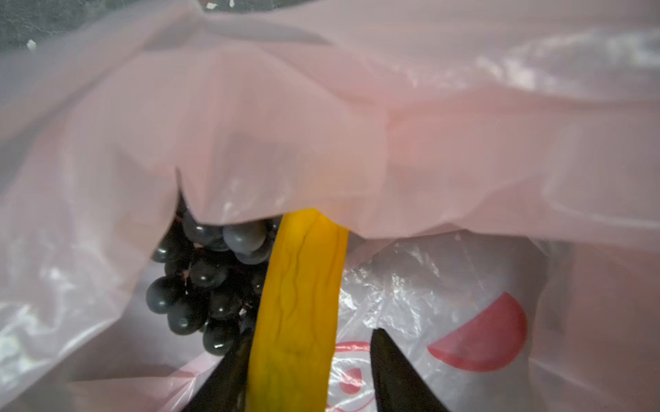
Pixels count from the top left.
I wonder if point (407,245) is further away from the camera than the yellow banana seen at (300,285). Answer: yes
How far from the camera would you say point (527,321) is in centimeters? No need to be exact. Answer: 15 cm
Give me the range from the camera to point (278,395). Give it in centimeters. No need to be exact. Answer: 7 cm
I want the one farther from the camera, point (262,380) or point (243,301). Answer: point (243,301)
